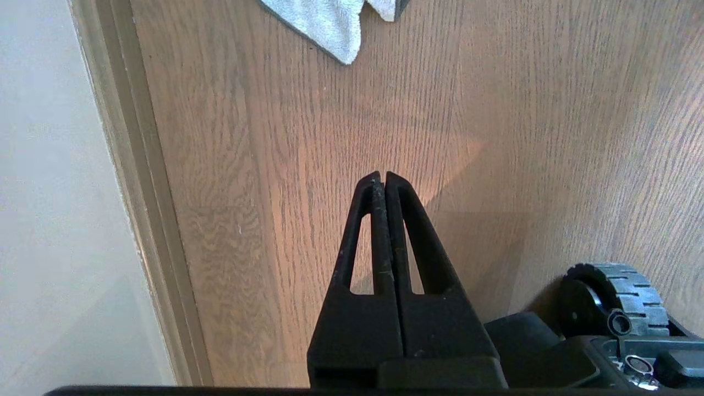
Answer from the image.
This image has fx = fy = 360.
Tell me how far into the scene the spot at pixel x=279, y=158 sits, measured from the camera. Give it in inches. Approx. 18.4 in.
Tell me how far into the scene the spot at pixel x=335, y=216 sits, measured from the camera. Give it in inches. Approx. 19.8 in.
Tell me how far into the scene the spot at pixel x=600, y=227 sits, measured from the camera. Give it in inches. Approx. 19.9 in.
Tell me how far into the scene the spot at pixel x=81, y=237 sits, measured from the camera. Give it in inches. Approx. 14.0 in.
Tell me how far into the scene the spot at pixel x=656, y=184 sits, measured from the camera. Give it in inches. Approx. 18.8 in.
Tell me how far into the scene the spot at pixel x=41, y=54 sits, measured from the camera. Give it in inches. Approx. 11.8 in.
